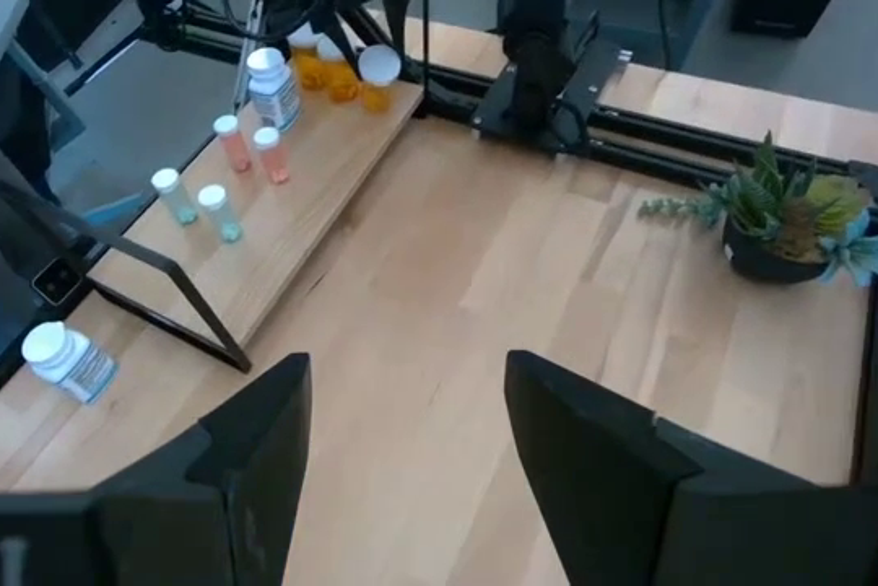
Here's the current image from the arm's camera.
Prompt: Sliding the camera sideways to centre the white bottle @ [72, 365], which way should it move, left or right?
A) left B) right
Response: A

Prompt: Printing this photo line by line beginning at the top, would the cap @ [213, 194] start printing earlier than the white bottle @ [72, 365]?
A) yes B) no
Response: A

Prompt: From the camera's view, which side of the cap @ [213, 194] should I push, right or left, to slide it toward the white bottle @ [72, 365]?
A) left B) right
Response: B

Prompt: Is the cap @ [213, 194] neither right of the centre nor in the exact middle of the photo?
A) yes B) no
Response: A

